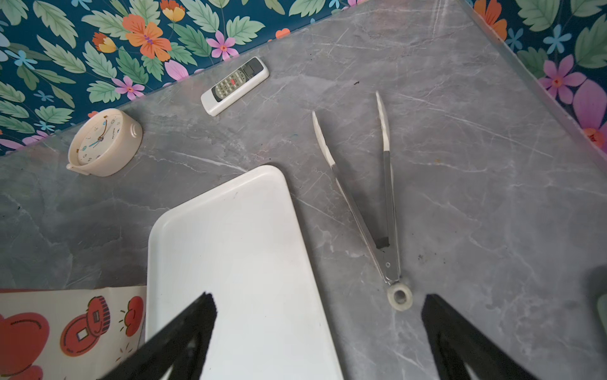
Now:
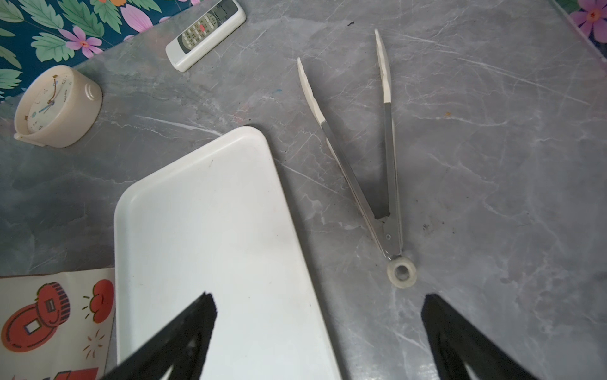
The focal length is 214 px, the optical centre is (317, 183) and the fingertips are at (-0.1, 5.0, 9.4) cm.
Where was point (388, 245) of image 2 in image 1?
[387, 272]
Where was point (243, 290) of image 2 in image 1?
[258, 307]
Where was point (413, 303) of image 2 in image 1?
[411, 325]
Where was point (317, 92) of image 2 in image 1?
[328, 138]
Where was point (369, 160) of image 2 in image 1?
[371, 197]
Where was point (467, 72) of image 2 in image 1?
[452, 127]
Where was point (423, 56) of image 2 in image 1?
[416, 112]
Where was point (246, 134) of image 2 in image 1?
[267, 171]
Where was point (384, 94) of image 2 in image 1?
[384, 143]
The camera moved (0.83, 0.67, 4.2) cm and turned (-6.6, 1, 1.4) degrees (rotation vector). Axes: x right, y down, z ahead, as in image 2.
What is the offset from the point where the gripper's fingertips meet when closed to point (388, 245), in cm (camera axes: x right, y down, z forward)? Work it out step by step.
In image 1: (387, 272)
Lens distortion: small
Without the rotation = (387, 272) rotated by (6.6, -1, -1.4) degrees = (382, 242)
Parallax in x = 382 - 388 = -6 px, too small to triangulate
Estimated depth ~ 18.8 cm
Right of the camera ~ 6.2 cm
Down from the camera ~ 5.1 cm
Offset = (right, down, depth) - fingertips = (6.2, 5.1, 18.8) - (-0.1, 5.0, 9.4) = (6.3, 0.1, 9.4) cm
Between the fingers? no
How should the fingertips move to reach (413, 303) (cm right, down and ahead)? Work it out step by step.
In image 1: (411, 325)
Lens distortion: small, but non-square pixels can throw off triangulation
Estimated depth ~ 18.4 cm
Right of the camera ~ 8.3 cm
Down from the camera ~ 9.6 cm
Offset = (right, down, depth) - fingertips = (8.3, 9.6, 18.4) - (-0.1, 5.0, 9.4) = (8.4, 4.6, 9.0) cm
Between the fingers? no
